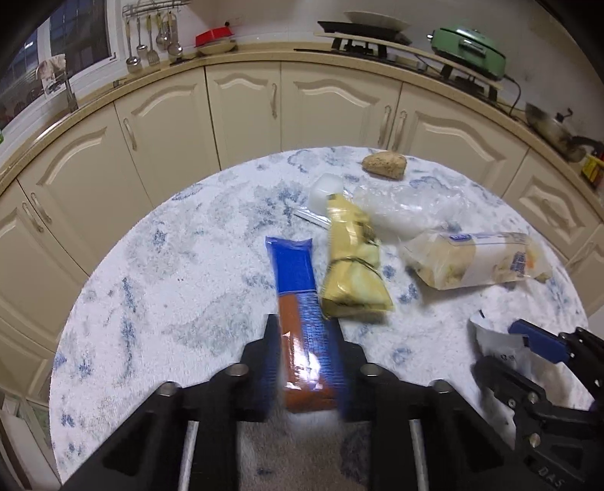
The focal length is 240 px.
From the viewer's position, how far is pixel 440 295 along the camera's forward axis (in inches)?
5.76

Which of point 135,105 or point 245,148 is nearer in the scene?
point 135,105

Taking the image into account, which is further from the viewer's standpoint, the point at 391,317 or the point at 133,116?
the point at 133,116

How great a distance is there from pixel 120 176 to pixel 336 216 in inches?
37.20

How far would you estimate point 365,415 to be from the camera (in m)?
0.062

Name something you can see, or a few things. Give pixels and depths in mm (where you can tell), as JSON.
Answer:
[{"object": "white cup", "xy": [325, 190]}, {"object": "yellow tied wrapper", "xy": [352, 264], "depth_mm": 134}]

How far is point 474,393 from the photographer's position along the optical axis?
9.9 centimetres

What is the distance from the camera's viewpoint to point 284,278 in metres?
0.137

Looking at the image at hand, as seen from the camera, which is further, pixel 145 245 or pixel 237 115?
pixel 237 115

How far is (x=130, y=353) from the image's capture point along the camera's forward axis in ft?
0.369

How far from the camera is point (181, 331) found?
0.126 m

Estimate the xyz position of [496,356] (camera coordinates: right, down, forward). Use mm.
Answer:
(118, 64, 98)

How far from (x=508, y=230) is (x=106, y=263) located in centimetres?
40.7

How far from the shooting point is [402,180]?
9.09 inches

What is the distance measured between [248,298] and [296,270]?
35 mm

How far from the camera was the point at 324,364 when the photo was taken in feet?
0.323

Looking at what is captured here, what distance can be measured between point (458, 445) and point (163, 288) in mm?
180

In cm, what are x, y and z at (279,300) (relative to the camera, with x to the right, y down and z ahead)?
(-1.2, 3.0, 12.6)
